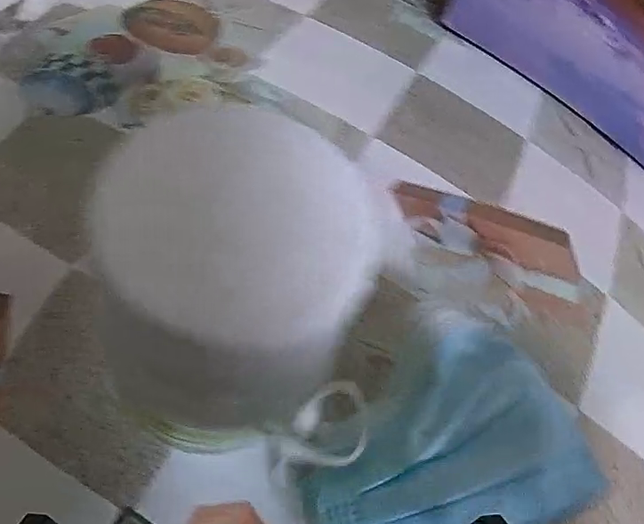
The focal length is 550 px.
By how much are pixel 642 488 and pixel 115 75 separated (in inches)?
11.81

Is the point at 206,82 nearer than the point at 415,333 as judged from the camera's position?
No

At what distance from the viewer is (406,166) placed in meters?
0.240

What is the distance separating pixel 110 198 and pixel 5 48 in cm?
21.0

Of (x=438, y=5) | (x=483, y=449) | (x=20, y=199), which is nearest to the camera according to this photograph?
(x=483, y=449)

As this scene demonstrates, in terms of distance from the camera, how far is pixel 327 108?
24.5 cm

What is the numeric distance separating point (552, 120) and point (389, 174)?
12.5 cm

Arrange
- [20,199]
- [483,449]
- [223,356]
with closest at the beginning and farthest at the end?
1. [223,356]
2. [483,449]
3. [20,199]

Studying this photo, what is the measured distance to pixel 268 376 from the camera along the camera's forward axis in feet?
0.301

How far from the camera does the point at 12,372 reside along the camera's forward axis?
15.9cm

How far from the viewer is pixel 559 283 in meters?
0.233

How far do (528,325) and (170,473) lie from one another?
6.06 inches

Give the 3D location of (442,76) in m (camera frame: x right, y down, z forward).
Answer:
(0.065, -0.101, 0.279)

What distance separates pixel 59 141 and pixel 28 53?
6.6 centimetres

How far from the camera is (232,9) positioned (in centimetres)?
26.7

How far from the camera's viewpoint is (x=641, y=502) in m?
0.195

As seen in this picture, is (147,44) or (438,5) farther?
(438,5)

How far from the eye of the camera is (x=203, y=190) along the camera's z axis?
90 millimetres

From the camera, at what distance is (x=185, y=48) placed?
9.66 inches

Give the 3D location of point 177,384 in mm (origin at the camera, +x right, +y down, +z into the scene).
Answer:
(-26, 22, 96)

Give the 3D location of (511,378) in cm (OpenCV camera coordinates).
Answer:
(5.3, 3.0, 14.2)

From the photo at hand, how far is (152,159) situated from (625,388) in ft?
0.731
